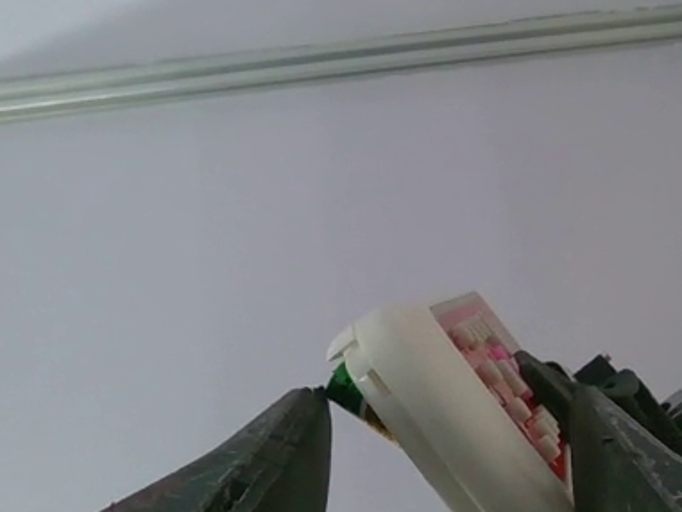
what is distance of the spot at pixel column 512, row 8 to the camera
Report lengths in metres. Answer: 0.784 meters
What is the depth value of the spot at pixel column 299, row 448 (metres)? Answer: 0.114 meters
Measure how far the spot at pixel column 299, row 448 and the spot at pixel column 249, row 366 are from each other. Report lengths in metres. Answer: 0.662 meters
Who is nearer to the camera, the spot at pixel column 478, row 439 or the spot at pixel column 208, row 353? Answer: The spot at pixel column 478, row 439
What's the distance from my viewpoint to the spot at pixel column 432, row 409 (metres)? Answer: 0.119 meters
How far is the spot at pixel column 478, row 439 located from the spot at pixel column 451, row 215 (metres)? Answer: 0.676 meters
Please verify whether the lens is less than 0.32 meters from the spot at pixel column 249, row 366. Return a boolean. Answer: False
